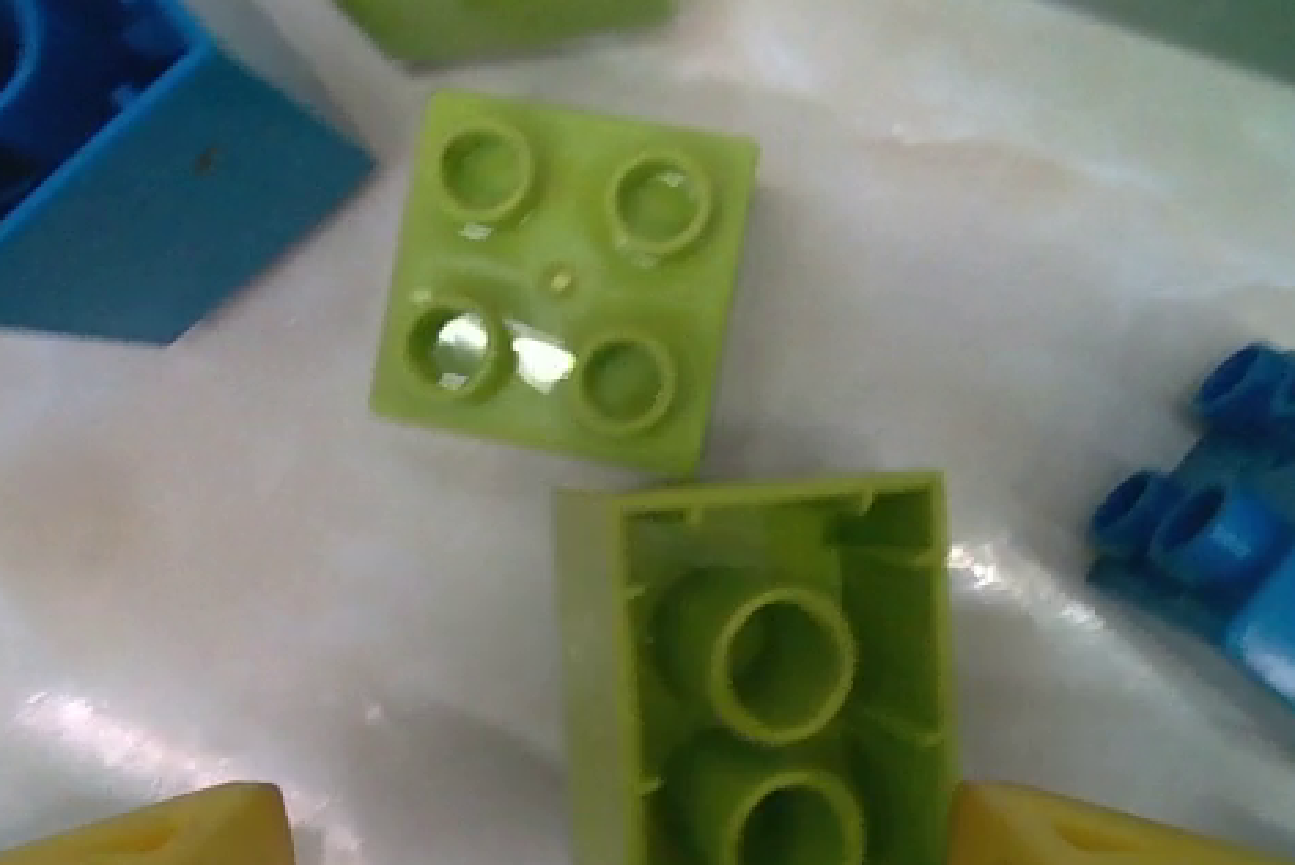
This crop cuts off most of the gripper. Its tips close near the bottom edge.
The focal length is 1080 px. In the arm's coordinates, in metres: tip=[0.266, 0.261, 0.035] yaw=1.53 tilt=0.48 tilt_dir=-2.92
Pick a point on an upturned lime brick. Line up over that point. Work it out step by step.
Upturned lime brick: at (775, 762)
Where the gripper would land: (619, 837)
Offset right in the picture ≈ 0.014 m
Offset up in the picture ≈ 0.007 m
Picture right, in the arm's axes = (cos(yaw), sin(yaw)) = (cos(1.53), sin(1.53)) = (0.041, 0.999)
Picture up, in the arm's axes = (-sin(yaw), cos(yaw)) = (-0.999, 0.041)
Move = offset right · picture right + offset up · picture up = 0.014 · (0.041, 0.999) + 0.007 · (-0.999, 0.041) = (-0.006, 0.014) m
Target = tip + move = (0.266, 0.261) + (-0.006, 0.014) = (0.260, 0.275) m
Distance to move = √((-0.006)² + 0.014²) = 0.015 m
Lined up before the move (within 0.02 m)? 0.015 < 0.02, so yes
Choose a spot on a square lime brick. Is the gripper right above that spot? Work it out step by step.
Square lime brick: at (566, 281)
Where the gripper would land: (619, 837)
Offset right in the picture ≈ -0.005 m
Offset up in the picture ≈ 0.049 m
Picture right, in the arm's axes = (cos(yaw), sin(yaw)) = (cos(1.53), sin(1.53)) = (0.041, 0.999)
Picture up, in the arm's axes = (-sin(yaw), cos(yaw)) = (-0.999, 0.041)
Move = offset right · picture right + offset up · picture up = -0.005 · (0.041, 0.999) + 0.049 · (-0.999, 0.041) = (-0.049, -0.003) m
Target = tip + move = (0.266, 0.261) + (-0.049, -0.003) = (0.217, 0.258) m
Distance to move = √((-0.049)² + (-0.003)²) = 0.049 m
Lined up (within 0.02 m)? 0.049 ≥ 0.02, so no
